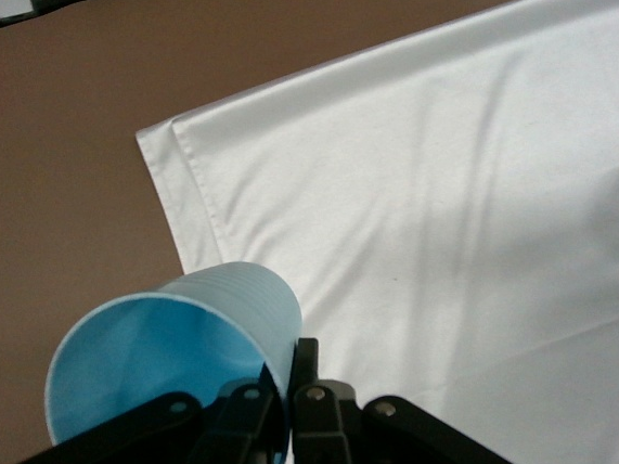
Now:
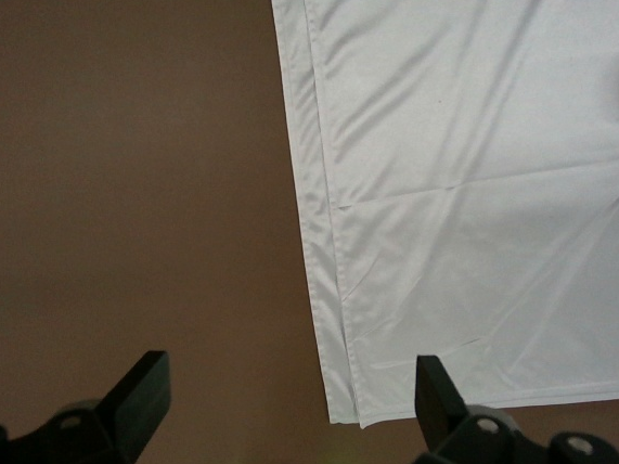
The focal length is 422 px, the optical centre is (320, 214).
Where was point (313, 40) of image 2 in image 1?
[219, 237]
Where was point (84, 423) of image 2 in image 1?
on the gripper
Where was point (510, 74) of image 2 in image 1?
[475, 227]
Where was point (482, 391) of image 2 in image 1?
out of view
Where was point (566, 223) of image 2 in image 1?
[612, 405]
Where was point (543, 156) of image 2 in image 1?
[551, 320]
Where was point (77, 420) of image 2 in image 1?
on the gripper
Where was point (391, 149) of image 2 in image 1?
[347, 351]
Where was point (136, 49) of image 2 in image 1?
[6, 289]
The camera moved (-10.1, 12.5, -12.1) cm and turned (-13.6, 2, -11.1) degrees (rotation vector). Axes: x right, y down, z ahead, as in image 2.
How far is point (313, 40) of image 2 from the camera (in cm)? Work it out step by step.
Same point in image 1: (219, 237)
Lens distortion: small
With the camera's turn undone = (219, 237) rotated by (13.6, -2, 11.1) degrees = (208, 114)
Shift in x = 208 − 313 = -105 px
Pixels from centre = 208 − 320 = -112 px
Depth = (focal length × move right − pixels from centre × move ahead) ÷ shift = (422 × (-10.1) − (-112) × (-12.1)) ÷ (-105) = (-4262.2 − 1355.2) ÷ (-105) = -5617.4 ÷ (-105) = 53.5 cm
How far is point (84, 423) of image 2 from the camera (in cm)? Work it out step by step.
Same point in image 1: it moves with the camera, so can't triangulate
Depth by eye ≈ 10.5 cm
